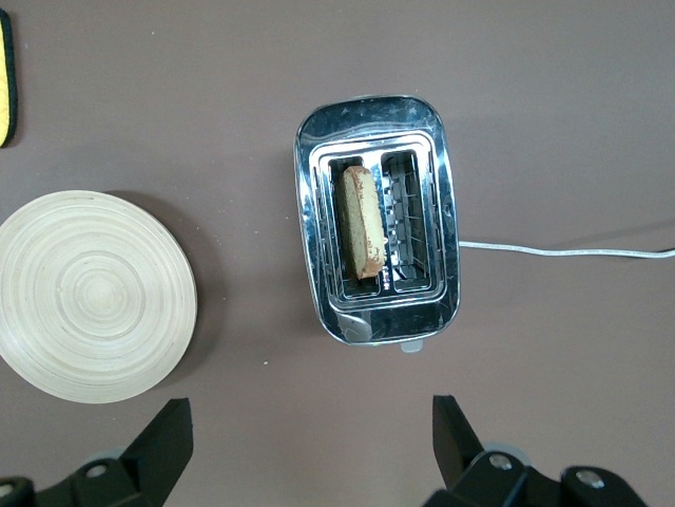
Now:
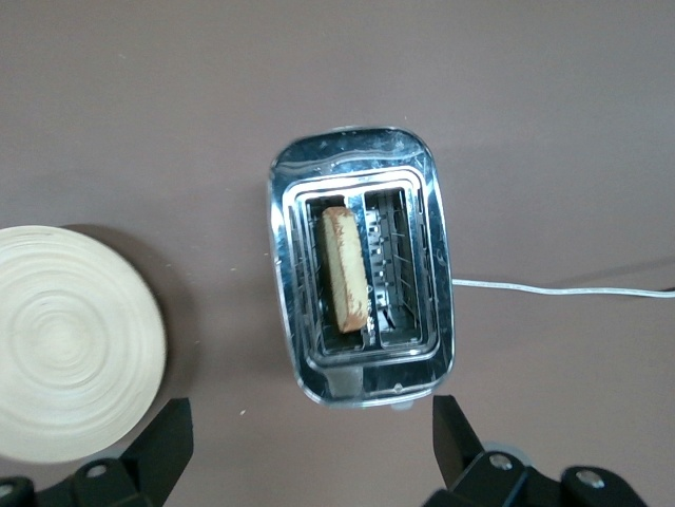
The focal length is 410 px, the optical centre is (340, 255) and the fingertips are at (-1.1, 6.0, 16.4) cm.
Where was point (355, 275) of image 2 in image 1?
[373, 224]
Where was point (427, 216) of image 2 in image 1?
[437, 175]
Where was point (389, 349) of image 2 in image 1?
[402, 294]
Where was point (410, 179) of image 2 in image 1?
[422, 142]
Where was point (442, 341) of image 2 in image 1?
[449, 287]
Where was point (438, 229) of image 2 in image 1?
[446, 187]
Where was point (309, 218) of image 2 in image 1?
[330, 179]
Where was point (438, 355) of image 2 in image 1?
[445, 299]
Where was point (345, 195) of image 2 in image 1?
[363, 158]
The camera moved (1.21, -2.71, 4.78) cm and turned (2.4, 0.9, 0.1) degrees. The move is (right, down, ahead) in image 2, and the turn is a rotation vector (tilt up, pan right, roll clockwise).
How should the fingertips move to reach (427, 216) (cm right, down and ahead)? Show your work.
Match in image 1: (437, 175)
Lens distortion: small
Corrected for the turn = (437, 175) rotated by (-2.4, -0.9, -0.1) degrees = (429, 193)
Parallax in y = 193 - 216 = -23 px
Pixels from centre = 193 - 255 = -62 px
Depth = (focal length * move down - pixels from centre * move ahead) / parallax = (410 * (-2.71) - (-62) * 4.78) / (-23) = (-1111.1 - (-296.36)) / (-23) = -814.74 / (-23) = 35.4 cm
Right of the camera = (x - centre x) * depth / focal length = (427 - 340) * 35.4 / 410 = 7.5 cm
Down from the camera = (y - centre y) * depth / focal length = (216 - 255) * 35.4 / 410 = -3.4 cm
Offset = (right, down, depth) - fingertips = (7.5, -3.4, 35.4) - (-1.1, 6.0, 16.4) = (8.6, -9.4, 19.0) cm
Between the fingers? no
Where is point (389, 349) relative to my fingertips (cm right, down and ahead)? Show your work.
Match in image 1: (402, 294)
Lens distortion: small
Corrected for the turn = (402, 294) rotated by (-2.4, -0.9, -0.1) degrees = (396, 311)
Parallax in y = 311 - 349 = -38 px
Pixels from centre = 311 - 255 = 56 px
Depth = (focal length * move down - pixels from centre * move ahead) / parallax = (410 * (-2.71) - 56 * 4.78) / (-38) = (-1111.1 - 267.68) / (-38) = -1378.78 / (-38) = 36.3 cm
Right of the camera = (x - centre x) * depth / focal length = (389 - 340) * 36.3 / 410 = 4.3 cm
Down from the camera = (y - centre y) * depth / focal length = (349 - 255) * 36.3 / 410 = 8.3 cm
Offset = (right, down, depth) - fingertips = (4.3, 8.3, 36.3) - (-1.1, 6.0, 16.4) = (5.4, 2.3, 19.9) cm
Between the fingers? no
